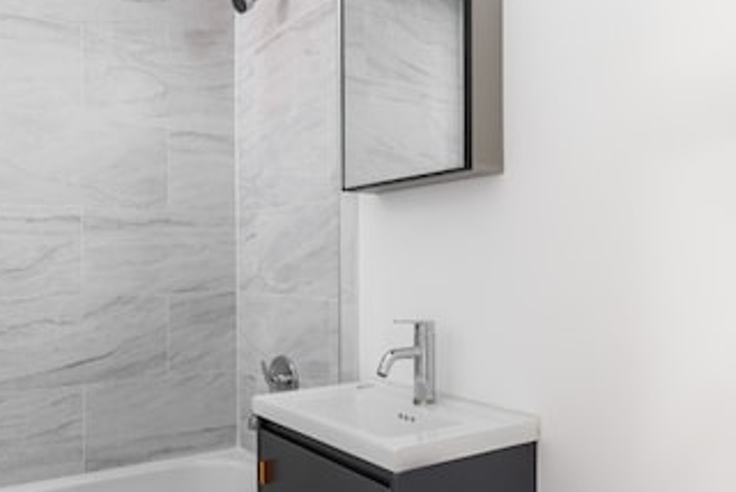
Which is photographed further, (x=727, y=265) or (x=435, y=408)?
(x=435, y=408)

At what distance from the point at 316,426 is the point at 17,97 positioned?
1.46 m

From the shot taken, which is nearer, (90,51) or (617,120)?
(617,120)

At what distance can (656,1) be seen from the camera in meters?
1.13

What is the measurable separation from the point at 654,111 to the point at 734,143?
0.15m

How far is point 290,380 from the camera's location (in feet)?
6.33

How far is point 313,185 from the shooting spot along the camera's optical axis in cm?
195

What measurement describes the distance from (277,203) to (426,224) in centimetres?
73

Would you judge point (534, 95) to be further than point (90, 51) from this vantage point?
No

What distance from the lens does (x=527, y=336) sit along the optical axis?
4.29 ft

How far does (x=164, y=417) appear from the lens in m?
2.15

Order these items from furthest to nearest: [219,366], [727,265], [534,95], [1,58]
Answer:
[219,366] > [1,58] > [534,95] > [727,265]

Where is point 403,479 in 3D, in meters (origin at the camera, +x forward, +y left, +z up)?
(1.06, -0.05, -0.40)

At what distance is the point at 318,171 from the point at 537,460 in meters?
1.05

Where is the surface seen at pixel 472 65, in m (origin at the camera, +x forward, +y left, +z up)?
(1.33, -0.20, 0.37)

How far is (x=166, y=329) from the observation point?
2.17 metres

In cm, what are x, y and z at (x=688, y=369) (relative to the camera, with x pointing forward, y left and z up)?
(106, -50, -20)

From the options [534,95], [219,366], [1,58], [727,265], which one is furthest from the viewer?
[219,366]

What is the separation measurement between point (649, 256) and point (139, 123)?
5.52 feet

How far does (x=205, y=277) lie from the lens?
226 cm

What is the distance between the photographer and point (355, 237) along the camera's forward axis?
5.82 ft

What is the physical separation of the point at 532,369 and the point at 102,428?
4.90 feet

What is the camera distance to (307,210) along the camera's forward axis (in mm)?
1970
